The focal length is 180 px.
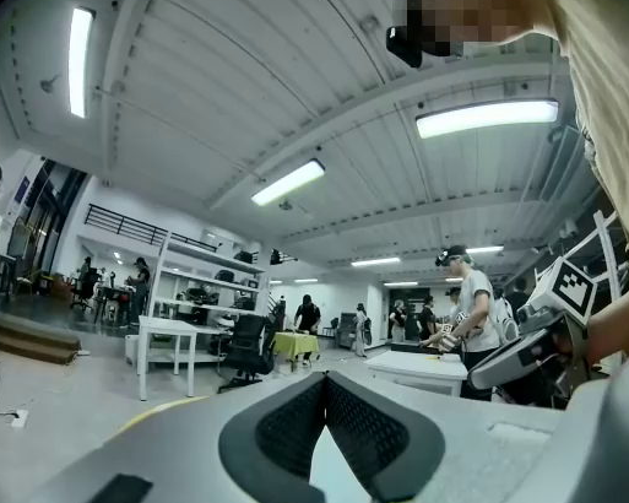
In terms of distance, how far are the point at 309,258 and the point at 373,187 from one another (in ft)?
10.68

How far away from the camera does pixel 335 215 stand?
3.70 metres

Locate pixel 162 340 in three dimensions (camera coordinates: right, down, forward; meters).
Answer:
(-2.736, 1.483, 2.594)

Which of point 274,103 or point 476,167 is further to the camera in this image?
point 476,167

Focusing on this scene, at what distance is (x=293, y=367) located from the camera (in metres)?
3.39

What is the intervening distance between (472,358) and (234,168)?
11.636ft

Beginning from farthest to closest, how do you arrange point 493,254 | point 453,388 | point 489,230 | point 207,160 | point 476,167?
point 493,254, point 489,230, point 207,160, point 476,167, point 453,388

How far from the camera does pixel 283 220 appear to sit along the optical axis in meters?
4.12

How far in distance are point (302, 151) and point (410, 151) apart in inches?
53.38

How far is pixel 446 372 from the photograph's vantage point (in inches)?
31.33

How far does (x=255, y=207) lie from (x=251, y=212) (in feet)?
0.74

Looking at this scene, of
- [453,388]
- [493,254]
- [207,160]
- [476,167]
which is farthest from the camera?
[493,254]

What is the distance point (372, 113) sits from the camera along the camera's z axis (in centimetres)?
169.3

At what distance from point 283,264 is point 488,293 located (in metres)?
6.14

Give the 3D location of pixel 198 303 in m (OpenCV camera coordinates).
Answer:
(-1.875, 0.789, 2.665)

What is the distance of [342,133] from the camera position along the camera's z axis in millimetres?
1948

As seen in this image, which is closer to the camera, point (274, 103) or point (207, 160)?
point (274, 103)

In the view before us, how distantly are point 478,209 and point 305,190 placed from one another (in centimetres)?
294.8

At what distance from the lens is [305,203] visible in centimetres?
342.7

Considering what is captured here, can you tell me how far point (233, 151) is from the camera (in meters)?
2.36

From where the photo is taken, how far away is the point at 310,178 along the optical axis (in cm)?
217.1

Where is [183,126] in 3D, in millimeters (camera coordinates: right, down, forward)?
(-1662, -1606, 1922)

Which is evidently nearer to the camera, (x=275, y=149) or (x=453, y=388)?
(x=453, y=388)
